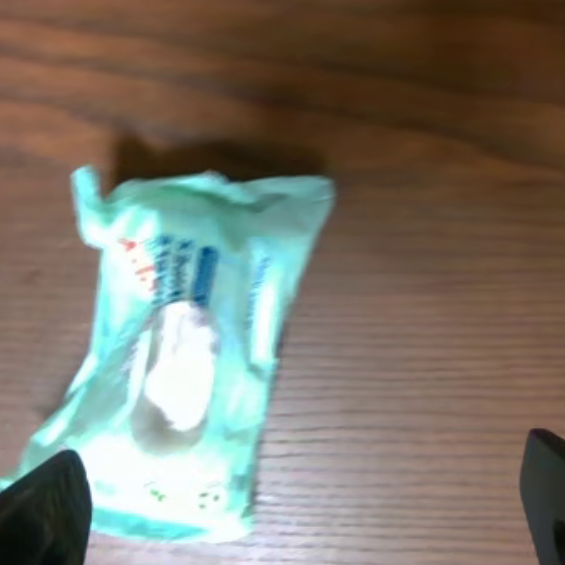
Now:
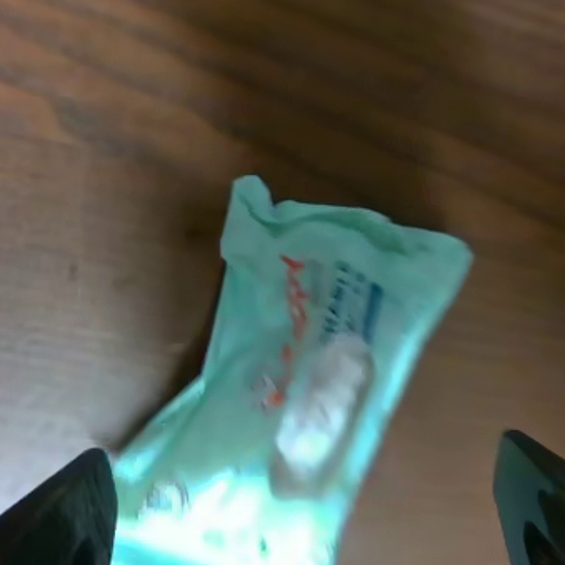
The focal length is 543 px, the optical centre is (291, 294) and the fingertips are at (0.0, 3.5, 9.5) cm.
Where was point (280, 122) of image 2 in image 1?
[134, 96]
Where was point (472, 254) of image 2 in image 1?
[338, 191]
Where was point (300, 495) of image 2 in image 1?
[179, 449]
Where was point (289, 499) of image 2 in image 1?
[167, 453]
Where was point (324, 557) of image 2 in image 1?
[224, 495]
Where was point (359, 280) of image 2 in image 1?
[185, 248]
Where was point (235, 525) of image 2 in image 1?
[122, 477]
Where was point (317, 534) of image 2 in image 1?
[207, 484]
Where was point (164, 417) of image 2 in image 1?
[71, 389]
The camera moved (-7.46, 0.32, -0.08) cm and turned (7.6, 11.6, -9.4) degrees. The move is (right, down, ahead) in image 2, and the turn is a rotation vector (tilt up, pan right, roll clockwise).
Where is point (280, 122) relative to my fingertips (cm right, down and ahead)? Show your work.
In image 1: (134, 96)
Lens distortion: small
Without the rotation = (134, 96) rotated by (-7.6, -11.6, 9.4) degrees = (47, 130)
Parallax in x = 47 - 280 = -233 px
Pixels from centre = 47 - 291 = -244 px
Depth = (focal length × move right - pixels from centre × move ahead) / parallax = (543 × (-7.46) - (-244) × (-0.08)) / (-233) = (-4050.78 - 19.52) / (-233) = -4070.3 / (-233) = 17.5 cm
Right of the camera = (x - centre x) × depth / focal length = (280 - 291) × 17.5 / 543 = -0.4 cm
Down from the camera = (y - centre y) × depth / focal length = (122 - 294) × 17.5 / 543 = -5.5 cm
From the fingertips = (right, down, depth) - fingertips = (-0.4, -5.5, 17.5) - (0.0, 3.5, 9.5) = (-0.4, -9.0, 8.0) cm
Between the fingers? no
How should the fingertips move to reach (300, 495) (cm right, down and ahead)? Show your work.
In image 1: (179, 449)
Lens distortion: small
Without the rotation = (179, 449) rotated by (-7.6, -11.6, 9.4) degrees = (15, 512)
Parallax in x = 15 - 300 = -285 px
Pixels from centre = 15 - 291 = -276 px
Depth = (focal length × move right - pixels from centre × move ahead) / parallax = (543 × (-7.46) - (-276) × (-0.08)) / (-285) = (-4050.78 - 22.08) / (-285) = -4072.86 / (-285) = 14.3 cm
Right of the camera = (x - centre x) × depth / focal length = (300 - 291) × 14.3 / 543 = 0.2 cm
Down from the camera = (y - centre y) × depth / focal length = (495 - 294) × 14.3 / 543 = 5.3 cm
From the fingertips = (right, down, depth) - fingertips = (0.2, 5.3, 14.3) - (0.0, 3.5, 9.5) = (0.2, 1.8, 4.8) cm
Between the fingers? no
